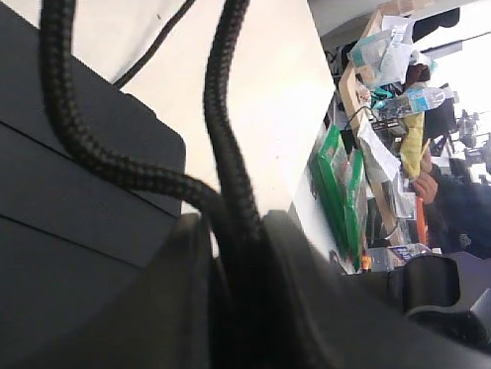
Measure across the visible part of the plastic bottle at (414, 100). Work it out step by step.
True size: about 7.8 cm
Edge pixels: (410, 88), (418, 112)
Size in pixels = sqrt((418 - 410)^2 + (112 - 88)^2) = 25 px
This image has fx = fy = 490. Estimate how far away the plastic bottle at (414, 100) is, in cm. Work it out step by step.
Distance from the camera = focal length * true size / size in pixels = 490 * 7.8 / 25 = 152.9 cm
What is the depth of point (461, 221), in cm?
176.2
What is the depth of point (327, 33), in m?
2.694
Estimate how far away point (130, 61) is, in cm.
40.2
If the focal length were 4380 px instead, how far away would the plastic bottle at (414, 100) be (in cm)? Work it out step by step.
Distance from the camera = focal length * true size / size in pixels = 4380 * 7.8 / 25 = 1366.6 cm
